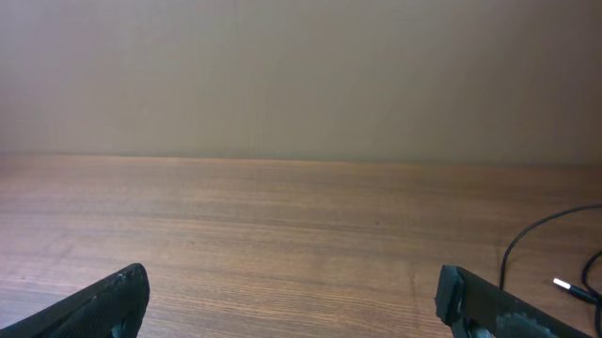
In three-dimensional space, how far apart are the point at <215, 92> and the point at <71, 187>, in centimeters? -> 32.9 centimeters.
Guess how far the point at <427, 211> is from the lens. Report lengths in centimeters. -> 45.6 centimeters.
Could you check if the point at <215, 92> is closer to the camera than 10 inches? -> No.
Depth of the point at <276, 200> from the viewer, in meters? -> 0.504 meters.
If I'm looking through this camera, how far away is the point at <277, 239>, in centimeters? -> 41.1 centimeters.
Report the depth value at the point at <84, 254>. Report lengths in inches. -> 15.6 inches.
